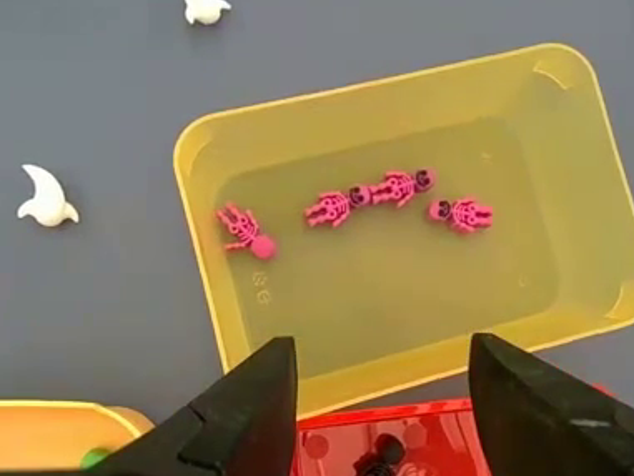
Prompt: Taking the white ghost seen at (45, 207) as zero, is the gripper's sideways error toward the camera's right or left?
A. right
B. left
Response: A

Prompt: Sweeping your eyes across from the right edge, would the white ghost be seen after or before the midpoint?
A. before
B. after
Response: B

